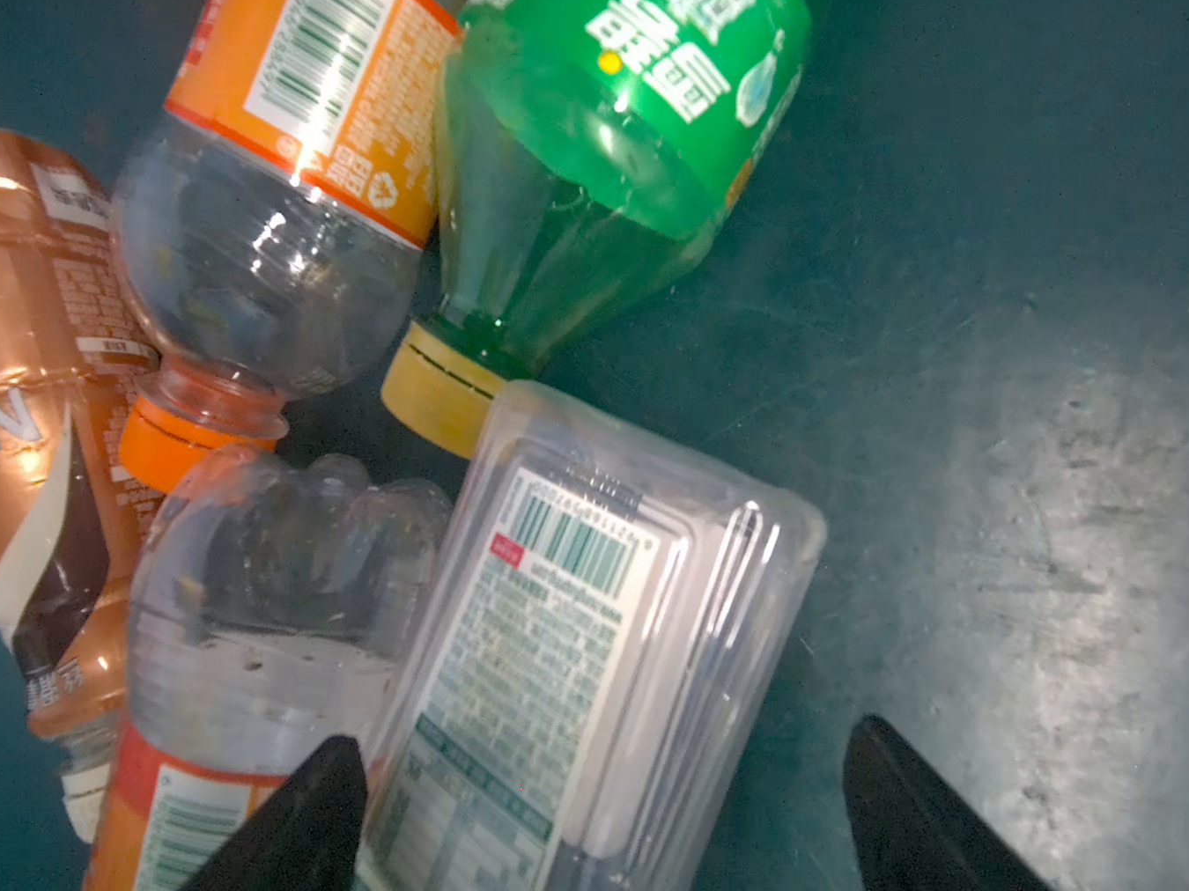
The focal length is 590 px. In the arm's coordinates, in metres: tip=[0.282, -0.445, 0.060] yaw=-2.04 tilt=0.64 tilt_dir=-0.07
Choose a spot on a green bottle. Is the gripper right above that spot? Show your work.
Green bottle: pixel (623, 78)
Where the gripper would land: (592, 751)
Error right in the picture ≈ 0.009 m
Error up in the picture ≈ 0.098 m
Picture right, in the arm's axes = (cos(yaw), sin(yaw)) = (cos(-2.04), sin(-2.04)) = (-0.452, -0.892)
Picture up, in the arm's axes = (-sin(yaw), cos(yaw)) = (0.892, -0.452)
Move = error right · picture right + error up · picture up = 0.009 · (-0.452, -0.892) + 0.098 · (0.892, -0.452) = (0.083, -0.052) m
Target = tip + move = (0.282, -0.445) + (0.083, -0.052) = (0.365, -0.497) m
Distance to move = √(0.083² + (-0.052)²) = 0.098 m
Lined up (within 0.02 m)? 0.098 ≥ 0.02, so no
